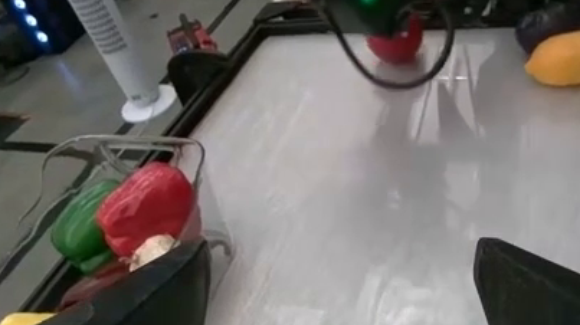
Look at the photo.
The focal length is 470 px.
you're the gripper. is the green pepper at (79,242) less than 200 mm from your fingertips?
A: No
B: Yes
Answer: A
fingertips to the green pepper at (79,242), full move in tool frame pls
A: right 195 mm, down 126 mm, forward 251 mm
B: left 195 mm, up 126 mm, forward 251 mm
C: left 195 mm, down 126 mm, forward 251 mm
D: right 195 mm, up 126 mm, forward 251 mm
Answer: C
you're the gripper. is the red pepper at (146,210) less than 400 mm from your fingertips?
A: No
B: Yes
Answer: B
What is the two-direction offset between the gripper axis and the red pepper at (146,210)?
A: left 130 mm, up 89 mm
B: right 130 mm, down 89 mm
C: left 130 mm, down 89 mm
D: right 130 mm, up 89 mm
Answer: C
